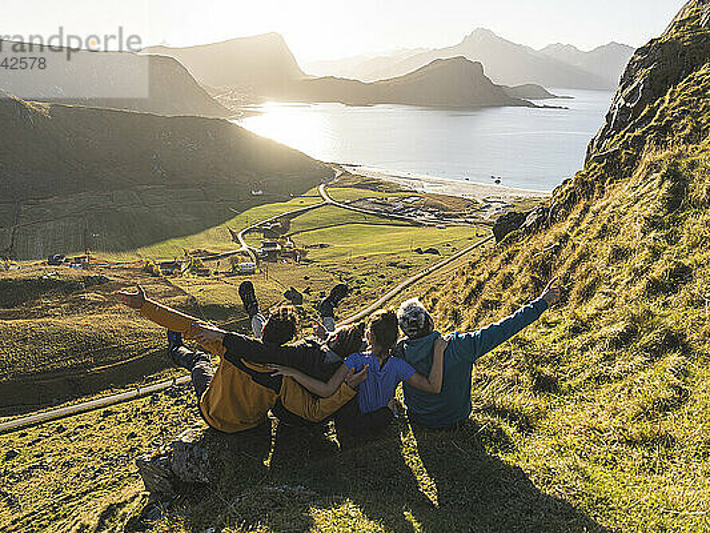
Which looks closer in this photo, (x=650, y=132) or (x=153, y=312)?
(x=153, y=312)

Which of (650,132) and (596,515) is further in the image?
(650,132)

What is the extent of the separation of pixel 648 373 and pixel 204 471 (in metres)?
7.51

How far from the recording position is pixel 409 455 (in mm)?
7600

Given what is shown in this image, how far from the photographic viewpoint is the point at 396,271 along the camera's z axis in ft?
231

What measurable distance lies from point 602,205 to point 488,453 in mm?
12664

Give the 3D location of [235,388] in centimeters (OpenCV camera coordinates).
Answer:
(-202, 205, 804)

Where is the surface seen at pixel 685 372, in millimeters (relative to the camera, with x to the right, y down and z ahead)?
(5182, 1664, 7613)

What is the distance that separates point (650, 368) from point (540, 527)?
12.8ft

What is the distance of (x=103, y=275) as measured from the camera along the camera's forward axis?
218 feet

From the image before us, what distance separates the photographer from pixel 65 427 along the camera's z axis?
29.7 meters

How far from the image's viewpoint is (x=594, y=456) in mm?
6787

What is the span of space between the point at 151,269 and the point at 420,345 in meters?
75.4

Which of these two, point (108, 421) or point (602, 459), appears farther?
point (108, 421)

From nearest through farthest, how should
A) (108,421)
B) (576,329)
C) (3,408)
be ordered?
(576,329)
(108,421)
(3,408)

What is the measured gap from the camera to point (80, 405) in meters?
34.4

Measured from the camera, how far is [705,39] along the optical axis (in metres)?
23.3

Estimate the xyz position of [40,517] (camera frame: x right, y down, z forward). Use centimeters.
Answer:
(-981, 784, 1482)

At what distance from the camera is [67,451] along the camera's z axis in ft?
83.1

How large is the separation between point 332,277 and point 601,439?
215ft

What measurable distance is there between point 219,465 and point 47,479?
1942cm

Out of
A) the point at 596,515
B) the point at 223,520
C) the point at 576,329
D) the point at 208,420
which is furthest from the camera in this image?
the point at 576,329

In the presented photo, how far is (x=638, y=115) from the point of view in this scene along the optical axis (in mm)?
23674
